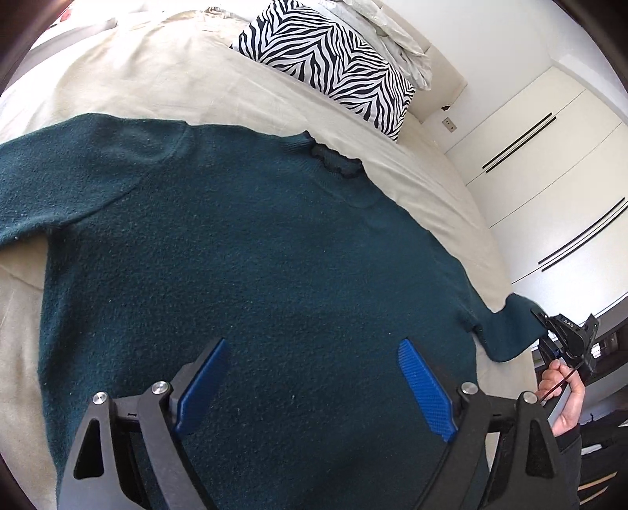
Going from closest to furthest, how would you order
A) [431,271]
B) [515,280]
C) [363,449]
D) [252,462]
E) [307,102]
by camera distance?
[252,462] < [363,449] < [431,271] < [307,102] < [515,280]

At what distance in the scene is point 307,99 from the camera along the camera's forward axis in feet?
1.332

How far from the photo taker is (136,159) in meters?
0.137

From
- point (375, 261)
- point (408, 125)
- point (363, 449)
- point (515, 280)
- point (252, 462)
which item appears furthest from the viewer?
point (515, 280)

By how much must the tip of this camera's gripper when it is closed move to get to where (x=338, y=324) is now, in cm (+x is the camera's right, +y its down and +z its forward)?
(1.9, 0.7, 5.4)

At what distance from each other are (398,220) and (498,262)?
69.4 cm

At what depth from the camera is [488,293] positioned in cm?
48.0

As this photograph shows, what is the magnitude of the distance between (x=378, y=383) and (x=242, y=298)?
127mm

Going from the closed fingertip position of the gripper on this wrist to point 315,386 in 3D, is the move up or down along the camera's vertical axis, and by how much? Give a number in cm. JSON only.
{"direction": "down", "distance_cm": 4.3}

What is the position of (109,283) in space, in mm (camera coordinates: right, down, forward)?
(-116, 7, 100)

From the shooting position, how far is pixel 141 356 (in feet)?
0.318

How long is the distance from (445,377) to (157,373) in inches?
5.30

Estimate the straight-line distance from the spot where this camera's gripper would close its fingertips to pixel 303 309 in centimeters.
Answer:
4.4

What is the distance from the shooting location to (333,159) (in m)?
0.291

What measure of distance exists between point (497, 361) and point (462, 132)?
7.113 ft

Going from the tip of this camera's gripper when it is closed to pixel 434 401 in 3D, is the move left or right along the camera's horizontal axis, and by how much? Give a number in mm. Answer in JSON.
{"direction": "right", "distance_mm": 44}

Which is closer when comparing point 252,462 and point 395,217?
point 252,462

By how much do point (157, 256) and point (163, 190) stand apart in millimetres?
56

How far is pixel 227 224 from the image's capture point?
0.168m

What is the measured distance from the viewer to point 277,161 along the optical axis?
23.7 centimetres

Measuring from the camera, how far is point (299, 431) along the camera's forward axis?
126 millimetres

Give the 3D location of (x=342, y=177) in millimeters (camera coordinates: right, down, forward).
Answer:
(36, -119, 291)

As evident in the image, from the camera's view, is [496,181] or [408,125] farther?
[496,181]

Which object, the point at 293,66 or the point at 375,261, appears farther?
the point at 293,66

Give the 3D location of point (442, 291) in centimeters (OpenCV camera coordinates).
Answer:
(18.6, 3.0, 31.3)

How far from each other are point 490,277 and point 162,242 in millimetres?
723

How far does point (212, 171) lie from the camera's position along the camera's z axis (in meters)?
0.181
